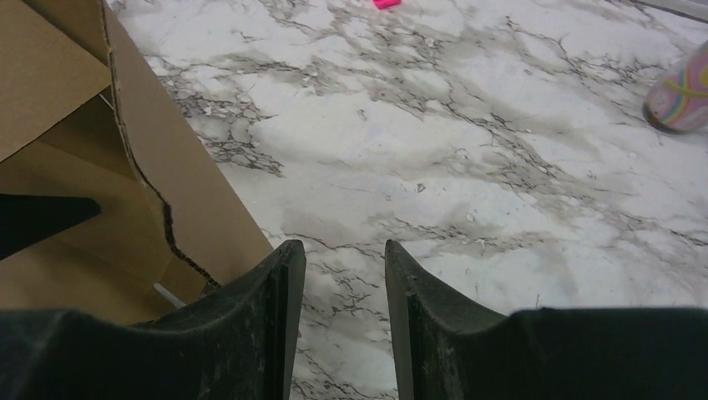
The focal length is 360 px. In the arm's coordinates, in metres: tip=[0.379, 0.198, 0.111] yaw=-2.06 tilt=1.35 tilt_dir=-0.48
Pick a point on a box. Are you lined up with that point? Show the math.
Box: pixel (60, 41)
Spot straight below the gripper: (349, 299)
Gap right in the picture ~ -0.082 m
Gap up in the picture ~ 0.040 m
Picture right, in the arm's axes = (cos(yaw), sin(yaw)) = (cos(-2.06), sin(-2.06)) = (-0.470, -0.883)
Picture up, in the arm's axes = (-sin(yaw), cos(yaw)) = (0.883, -0.470)
Move = gap right * picture right + gap up * picture up = -0.082 * (-0.470, -0.883) + 0.040 * (0.883, -0.470) = (0.074, 0.054) m
Target = tip + move = (0.379, 0.198) + (0.074, 0.054) = (0.453, 0.252) m
Distance to move = sqrt(0.074**2 + 0.054**2) = 0.092 m
Lined up (within 0.02 m)? 0.092 >= 0.02, so no
